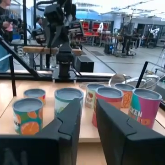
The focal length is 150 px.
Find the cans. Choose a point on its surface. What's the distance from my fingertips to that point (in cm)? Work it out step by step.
Where the fingertips would meet: pixel (89, 108), depth ≈ 10.9 cm
Cans: pixel (28, 115), depth ≈ 29.8 cm
Forward = object depth - fingertip depth = 29.8 - 10.9 = 18.9 cm
Right of the fingertips ≈ -10.4 cm
Down from the fingertips ≈ 4.6 cm
Distance = √(forward² + right² + down²) = √(18.9² + (-10.4)² + 4.6²) = 22.1 cm
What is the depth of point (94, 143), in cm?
36.5
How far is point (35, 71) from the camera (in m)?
0.76
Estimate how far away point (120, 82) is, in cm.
65.0
